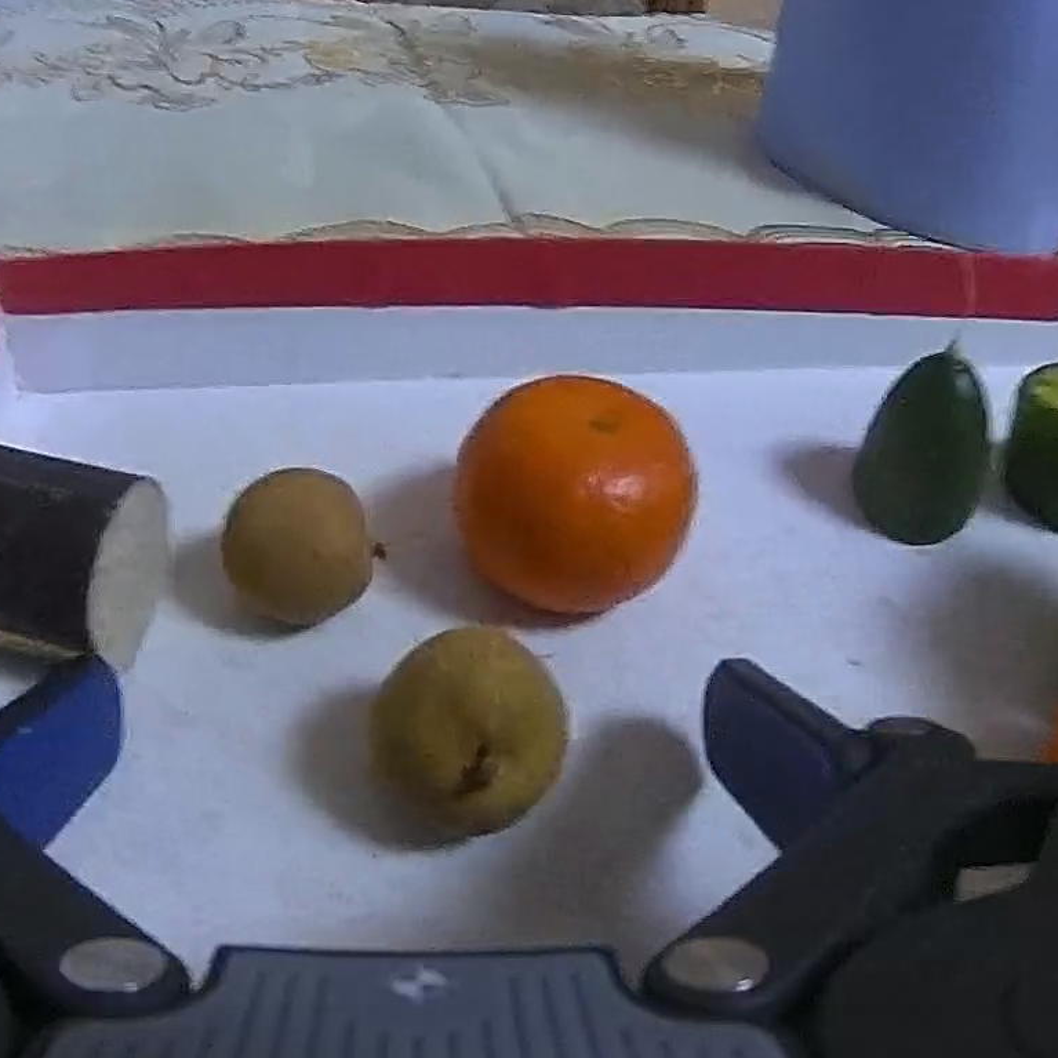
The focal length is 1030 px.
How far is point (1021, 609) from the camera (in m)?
0.190
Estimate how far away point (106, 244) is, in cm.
29.4
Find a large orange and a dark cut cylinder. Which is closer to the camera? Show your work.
Large orange: at (571, 477), depth ~ 16.9 cm
Dark cut cylinder: at (35, 552), depth ~ 14.7 cm
Depths: 14.7 < 16.9
Answer: dark cut cylinder
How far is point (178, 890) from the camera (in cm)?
13.6
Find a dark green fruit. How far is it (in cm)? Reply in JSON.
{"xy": [924, 460], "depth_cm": 19.7}
